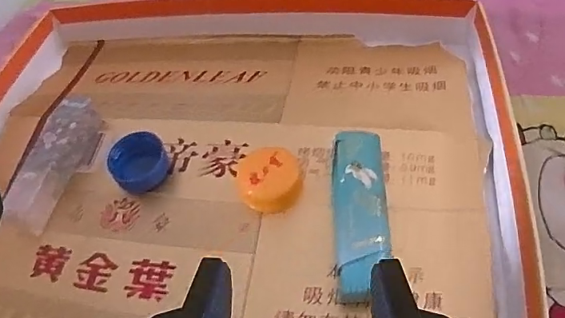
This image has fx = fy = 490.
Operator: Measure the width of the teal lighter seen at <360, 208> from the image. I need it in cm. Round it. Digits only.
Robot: 2
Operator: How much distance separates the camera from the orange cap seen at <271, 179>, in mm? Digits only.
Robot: 219
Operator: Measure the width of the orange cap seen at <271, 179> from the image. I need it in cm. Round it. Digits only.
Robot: 3
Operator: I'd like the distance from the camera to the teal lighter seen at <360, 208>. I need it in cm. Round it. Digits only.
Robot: 20
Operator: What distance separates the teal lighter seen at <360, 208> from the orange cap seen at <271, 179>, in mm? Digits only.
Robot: 42
